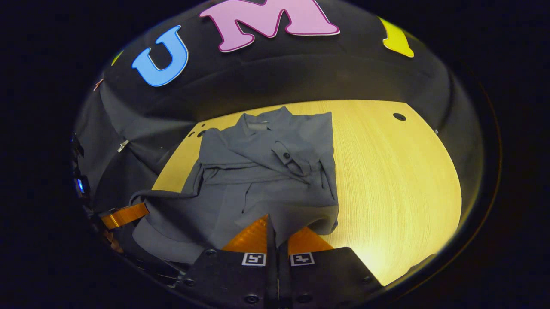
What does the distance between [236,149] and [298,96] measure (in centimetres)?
36.0

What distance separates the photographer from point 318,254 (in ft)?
0.198

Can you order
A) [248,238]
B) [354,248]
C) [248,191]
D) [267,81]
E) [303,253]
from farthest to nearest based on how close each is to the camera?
1. [267,81]
2. [248,191]
3. [354,248]
4. [248,238]
5. [303,253]

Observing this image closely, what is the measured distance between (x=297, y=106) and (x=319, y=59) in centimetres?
26.3

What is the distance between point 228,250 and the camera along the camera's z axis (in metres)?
0.070

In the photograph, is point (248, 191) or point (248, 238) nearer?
point (248, 238)

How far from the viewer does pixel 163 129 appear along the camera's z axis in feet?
2.189

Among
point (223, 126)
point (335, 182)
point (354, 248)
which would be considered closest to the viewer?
point (354, 248)

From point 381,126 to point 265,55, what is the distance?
472mm

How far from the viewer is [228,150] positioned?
405 mm

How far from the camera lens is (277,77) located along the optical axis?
0.433 metres

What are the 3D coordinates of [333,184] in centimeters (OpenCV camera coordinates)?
(12.0, 6.3, 26.2)

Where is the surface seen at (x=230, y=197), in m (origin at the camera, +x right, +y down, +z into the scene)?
(-0.109, 0.109, 0.311)

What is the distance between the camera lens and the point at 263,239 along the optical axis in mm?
90

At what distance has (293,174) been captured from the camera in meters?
0.292

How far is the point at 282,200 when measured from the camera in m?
0.276

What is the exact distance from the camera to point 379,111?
16.14 inches

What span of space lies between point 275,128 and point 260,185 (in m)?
0.236

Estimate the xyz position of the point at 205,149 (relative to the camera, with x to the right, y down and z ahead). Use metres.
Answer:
(-0.228, -0.031, 0.407)

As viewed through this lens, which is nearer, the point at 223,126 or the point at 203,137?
the point at 203,137

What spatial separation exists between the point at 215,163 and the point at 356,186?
14.47 inches

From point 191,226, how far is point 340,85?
2.357 ft

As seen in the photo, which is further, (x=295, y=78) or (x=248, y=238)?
(x=295, y=78)
